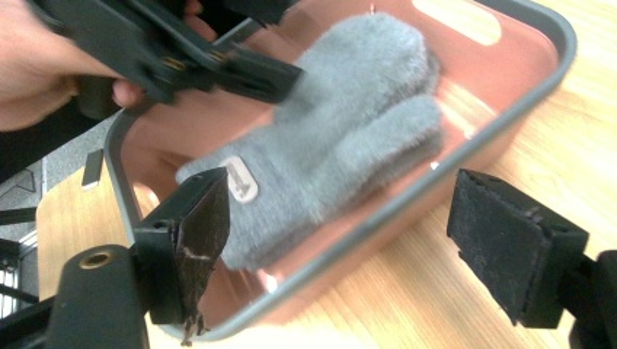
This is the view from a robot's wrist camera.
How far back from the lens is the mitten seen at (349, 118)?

Around 0.213 m

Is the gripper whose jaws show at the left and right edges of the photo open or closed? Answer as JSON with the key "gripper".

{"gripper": "open"}

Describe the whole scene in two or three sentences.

A pinkish plastic tray with a grey rim sits on a light wooden table, with a fluffy grey mitten lying inside it. At the upper left, a person's hand is next to a blurry black tool that reaches over the tray. Black gripper jaws show at the left and right edges of the photo.

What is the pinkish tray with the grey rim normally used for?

Holding or carrying things

